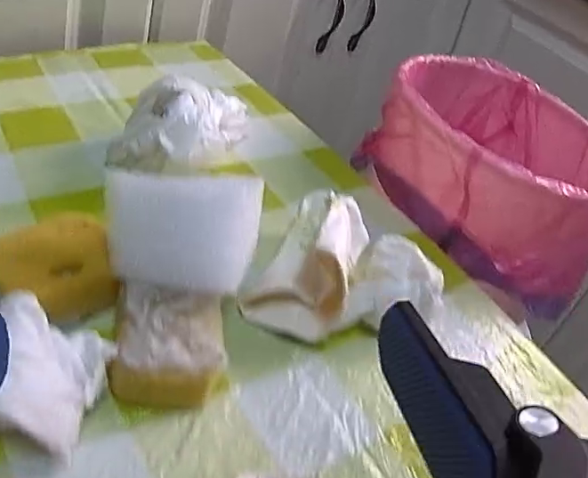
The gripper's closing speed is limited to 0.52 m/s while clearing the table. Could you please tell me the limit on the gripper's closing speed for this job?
The closing speed is limited to 0.52 m/s.

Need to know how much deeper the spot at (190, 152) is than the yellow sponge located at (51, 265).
~85 millimeters

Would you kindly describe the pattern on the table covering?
It has a checked pattern in green and white.

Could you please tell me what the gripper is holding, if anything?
It appears to hold nothing.

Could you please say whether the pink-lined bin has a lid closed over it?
No, it is open.

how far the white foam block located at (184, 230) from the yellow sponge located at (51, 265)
~71 millimeters

